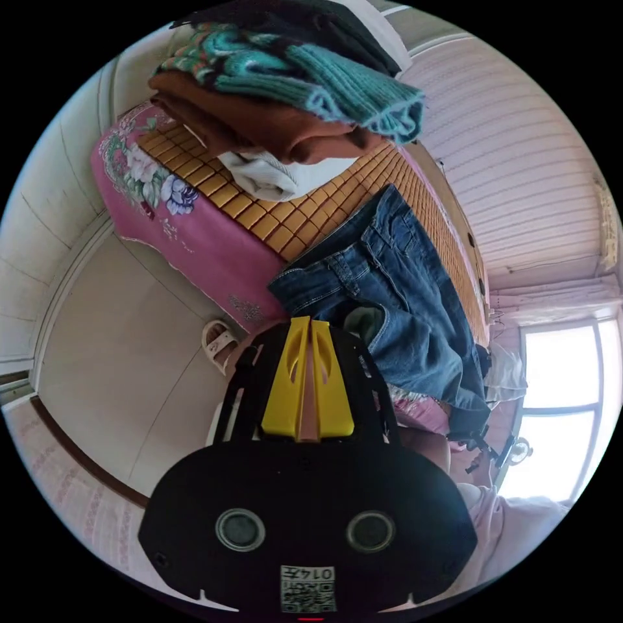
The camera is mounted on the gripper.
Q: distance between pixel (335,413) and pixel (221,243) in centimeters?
about 26.3 cm
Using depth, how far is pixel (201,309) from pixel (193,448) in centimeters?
about 61.5 cm
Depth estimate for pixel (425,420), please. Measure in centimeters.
about 51.1 cm
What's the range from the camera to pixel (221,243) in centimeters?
about 23.0 cm
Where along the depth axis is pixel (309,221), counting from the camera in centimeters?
about 27.9 cm
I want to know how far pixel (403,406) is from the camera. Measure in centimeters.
about 44.4 cm
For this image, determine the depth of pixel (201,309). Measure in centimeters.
about 66.7 cm
